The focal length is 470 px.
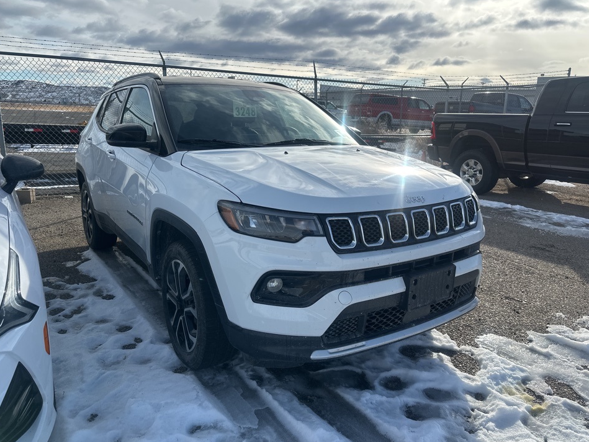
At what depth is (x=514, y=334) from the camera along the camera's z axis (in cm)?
342

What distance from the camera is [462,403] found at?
2579 mm

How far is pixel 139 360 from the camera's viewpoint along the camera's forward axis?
9.81ft

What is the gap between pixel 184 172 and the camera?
9.19ft

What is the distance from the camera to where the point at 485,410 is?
99.4 inches

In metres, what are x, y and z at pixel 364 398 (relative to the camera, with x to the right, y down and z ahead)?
(0.39, 0.98, 2.61)

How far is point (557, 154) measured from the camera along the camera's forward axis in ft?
24.2

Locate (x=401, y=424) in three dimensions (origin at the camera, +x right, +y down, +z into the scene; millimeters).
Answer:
(545, 1035, 2382)

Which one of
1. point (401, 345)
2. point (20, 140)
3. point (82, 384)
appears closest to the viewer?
point (82, 384)

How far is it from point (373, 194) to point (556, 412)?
1537mm

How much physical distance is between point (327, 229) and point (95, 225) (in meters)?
3.62

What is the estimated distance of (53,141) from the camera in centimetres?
1007

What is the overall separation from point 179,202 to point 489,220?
211 inches

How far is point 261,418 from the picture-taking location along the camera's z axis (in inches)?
96.4

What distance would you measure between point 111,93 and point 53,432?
11.3ft

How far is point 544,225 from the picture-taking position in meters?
6.47

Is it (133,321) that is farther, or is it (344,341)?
(133,321)

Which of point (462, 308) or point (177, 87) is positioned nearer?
point (462, 308)

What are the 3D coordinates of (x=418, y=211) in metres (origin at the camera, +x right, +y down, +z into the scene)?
(0.67, -0.05, 2.55)

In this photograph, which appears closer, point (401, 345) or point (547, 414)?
point (547, 414)

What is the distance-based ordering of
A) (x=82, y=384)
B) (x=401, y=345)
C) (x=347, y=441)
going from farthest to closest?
(x=401, y=345) → (x=82, y=384) → (x=347, y=441)

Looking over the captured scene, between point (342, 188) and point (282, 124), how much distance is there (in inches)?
55.7

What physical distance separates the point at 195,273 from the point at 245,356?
0.53 m
